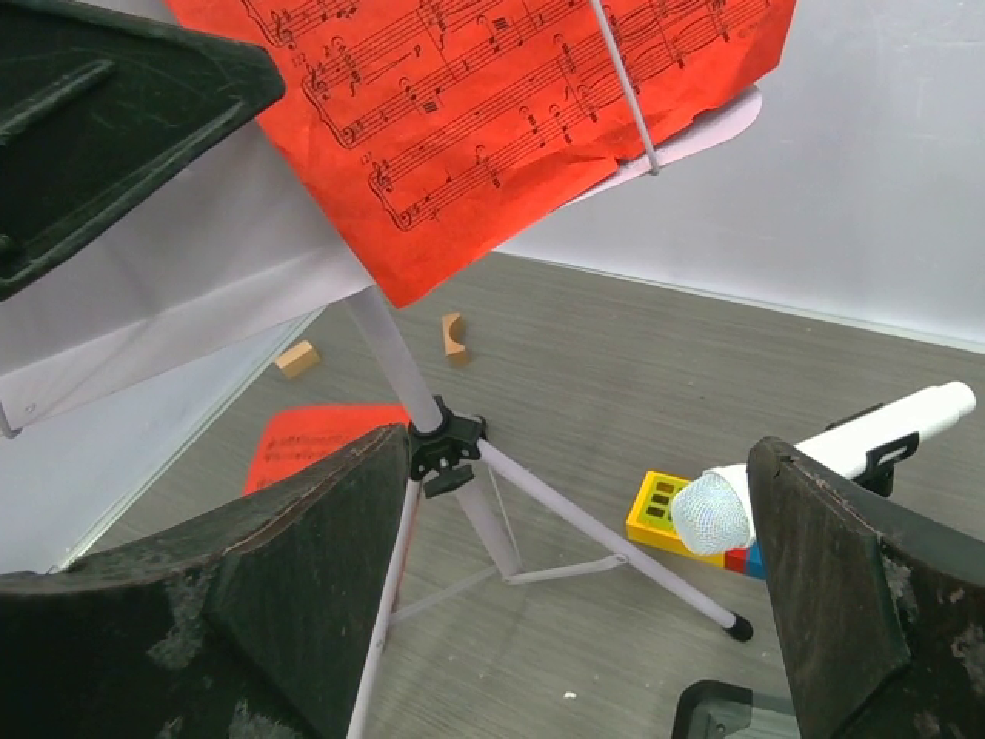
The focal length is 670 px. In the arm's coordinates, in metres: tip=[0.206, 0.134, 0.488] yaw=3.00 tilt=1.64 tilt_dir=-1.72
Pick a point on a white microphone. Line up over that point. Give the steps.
White microphone: pixel (874, 439)
Where the gripper would land: below the picture
Gap right in the picture ≈ 0.147 m
Gap up in the picture ≈ 0.167 m
Picture right, in the arm's axes = (cos(yaw), sin(yaw)) = (cos(3.00), sin(3.00)) = (-0.990, 0.141)
Picture up, in the arm's axes = (-sin(yaw), cos(yaw)) = (-0.141, -0.990)
Move = gap right × picture right + gap up × picture up = 0.147 × (-0.990, 0.141) + 0.167 × (-0.141, -0.990) = (-0.169, -0.145) m
New position = tip + move = (0.206, 0.134) + (-0.169, -0.145) = (0.037, -0.011) m
Length of the move = √((-0.169)² + (-0.145)²) = 0.223 m
Lined up to begin with (within 0.02 m)? 0.223 ≥ 0.02, so no
